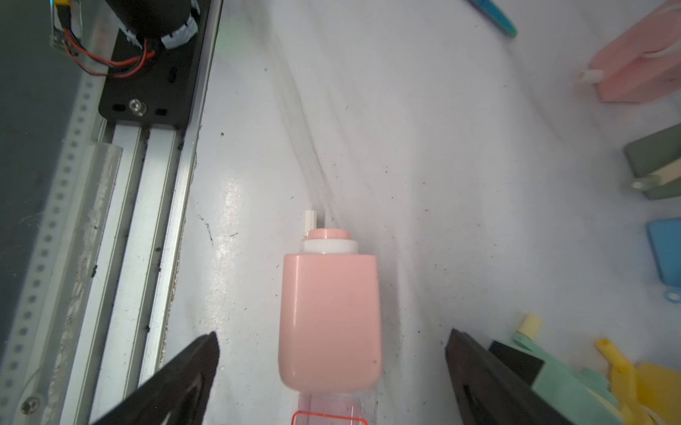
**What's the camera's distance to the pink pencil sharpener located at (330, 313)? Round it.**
about 5 in

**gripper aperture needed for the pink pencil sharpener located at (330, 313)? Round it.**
about 2 in

